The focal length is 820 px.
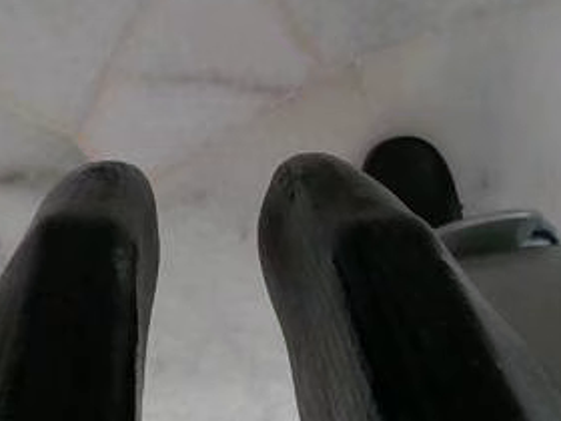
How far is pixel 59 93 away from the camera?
67.9cm

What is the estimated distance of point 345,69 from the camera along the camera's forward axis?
2.234 feet

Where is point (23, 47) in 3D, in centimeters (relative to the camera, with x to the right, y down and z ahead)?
(-22.3, -14.2, 67.6)

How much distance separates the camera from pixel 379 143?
0.69m

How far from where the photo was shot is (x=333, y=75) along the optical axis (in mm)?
681

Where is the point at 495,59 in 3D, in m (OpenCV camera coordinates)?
(0.171, -0.124, 0.684)

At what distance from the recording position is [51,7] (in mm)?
673

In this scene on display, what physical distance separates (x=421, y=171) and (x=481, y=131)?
0.205 ft

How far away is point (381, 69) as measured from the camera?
2.239 ft

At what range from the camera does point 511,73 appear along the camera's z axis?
685 mm

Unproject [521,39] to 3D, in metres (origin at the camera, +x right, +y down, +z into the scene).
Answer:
(0.191, -0.139, 0.682)

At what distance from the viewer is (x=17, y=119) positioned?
0.68m

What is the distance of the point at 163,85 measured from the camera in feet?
2.23
